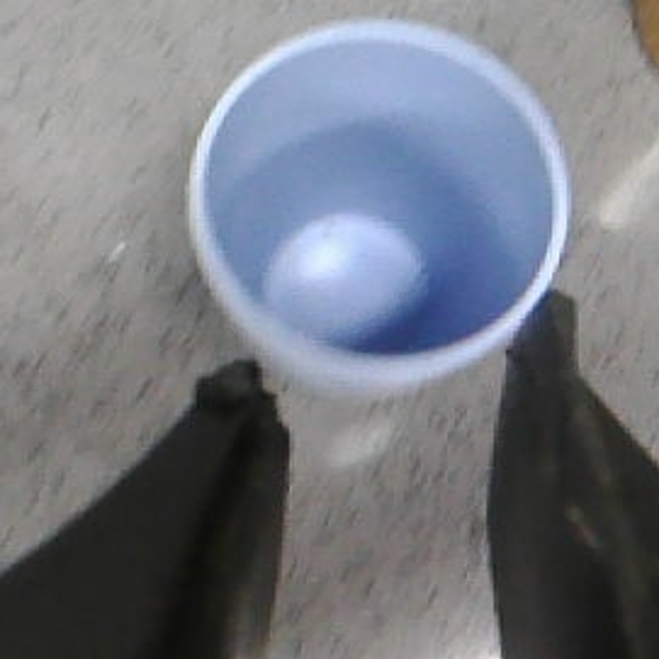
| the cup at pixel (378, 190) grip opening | 3.1 inches |
